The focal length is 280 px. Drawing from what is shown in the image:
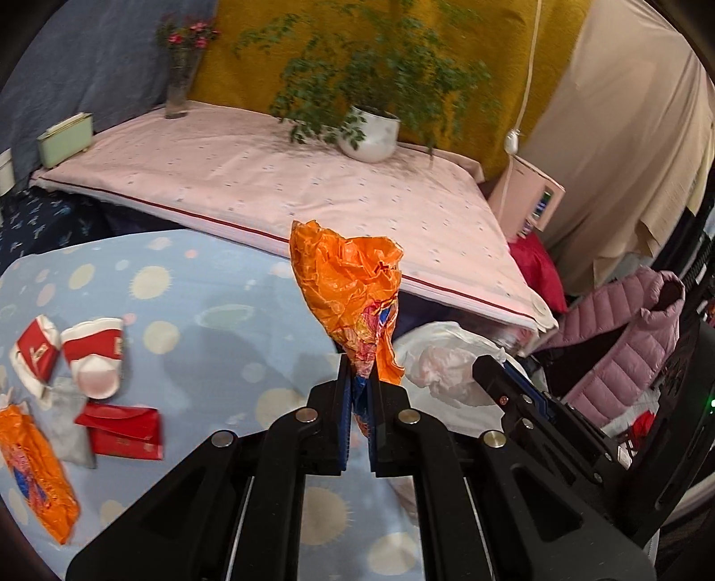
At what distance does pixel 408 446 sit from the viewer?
0.227ft

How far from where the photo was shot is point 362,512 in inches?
7.40

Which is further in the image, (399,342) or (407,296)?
(407,296)

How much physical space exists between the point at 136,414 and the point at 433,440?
25.0 centimetres

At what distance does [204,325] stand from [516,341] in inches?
20.47

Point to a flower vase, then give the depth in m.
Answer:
(179, 85), 0.623 m

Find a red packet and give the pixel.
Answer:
(121,431)

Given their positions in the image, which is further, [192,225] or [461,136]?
[461,136]

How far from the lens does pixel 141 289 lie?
276 mm

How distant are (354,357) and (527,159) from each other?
3.187 ft

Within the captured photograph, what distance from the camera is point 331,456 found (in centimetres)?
6.5

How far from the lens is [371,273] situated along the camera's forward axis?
0.113 m

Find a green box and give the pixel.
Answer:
(65,139)

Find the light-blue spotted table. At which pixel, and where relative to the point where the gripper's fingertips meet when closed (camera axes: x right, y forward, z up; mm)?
(210, 313), offset (-174, 160, 7)

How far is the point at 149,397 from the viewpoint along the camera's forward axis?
0.654ft

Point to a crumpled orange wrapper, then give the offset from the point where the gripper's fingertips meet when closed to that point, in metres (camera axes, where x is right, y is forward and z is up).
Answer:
(349,286), offset (-0.003, -0.024, 0.036)

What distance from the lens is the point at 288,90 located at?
1.675 feet

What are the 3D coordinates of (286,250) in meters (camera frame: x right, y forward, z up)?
(-0.102, 0.380, 0.056)

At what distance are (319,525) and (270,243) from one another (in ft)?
1.154

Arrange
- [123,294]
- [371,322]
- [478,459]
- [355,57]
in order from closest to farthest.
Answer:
[478,459] → [371,322] → [123,294] → [355,57]

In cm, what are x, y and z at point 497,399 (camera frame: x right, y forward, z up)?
(7.9, 13.3, -6.2)

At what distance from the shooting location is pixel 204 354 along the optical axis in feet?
0.834

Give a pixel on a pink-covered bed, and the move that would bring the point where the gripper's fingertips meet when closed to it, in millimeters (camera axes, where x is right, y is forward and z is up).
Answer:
[277,188], offset (-146, 330, 220)
